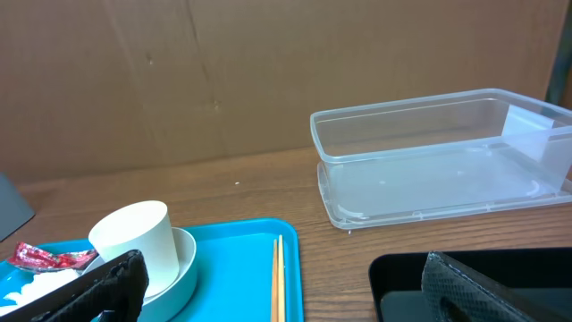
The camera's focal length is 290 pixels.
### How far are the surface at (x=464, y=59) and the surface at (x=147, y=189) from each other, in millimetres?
662 millimetres.

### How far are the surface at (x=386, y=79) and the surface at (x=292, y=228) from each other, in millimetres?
369 millimetres.

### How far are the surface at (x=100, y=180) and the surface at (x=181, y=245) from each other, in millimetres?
431 millimetres.

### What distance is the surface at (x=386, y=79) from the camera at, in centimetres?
56.9 centimetres.

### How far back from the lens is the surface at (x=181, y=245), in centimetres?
33.6 centimetres.

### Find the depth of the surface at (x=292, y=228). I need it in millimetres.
371 millimetres.

